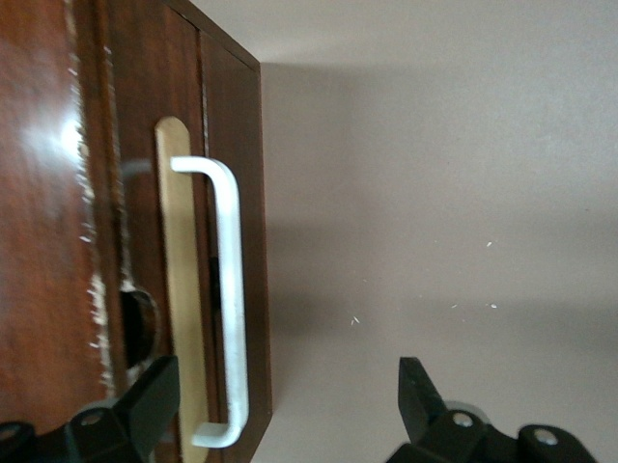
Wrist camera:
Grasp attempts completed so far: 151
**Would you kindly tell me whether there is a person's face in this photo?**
No, there isn't.

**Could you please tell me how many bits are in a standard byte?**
Eight bits

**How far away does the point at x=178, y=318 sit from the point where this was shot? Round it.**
20 cm

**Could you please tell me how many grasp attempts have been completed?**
151 grasp attempts

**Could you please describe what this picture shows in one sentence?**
A robot gripper's black fingers are near a dark reddish-brown wooden piece of furniture with a white bar handle mounted on a light wooden strip, beside a plain pale surface.

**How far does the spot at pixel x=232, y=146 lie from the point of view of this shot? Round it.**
27 cm

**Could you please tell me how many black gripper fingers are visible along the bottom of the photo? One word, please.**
Two

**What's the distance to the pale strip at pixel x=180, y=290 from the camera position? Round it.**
20 cm

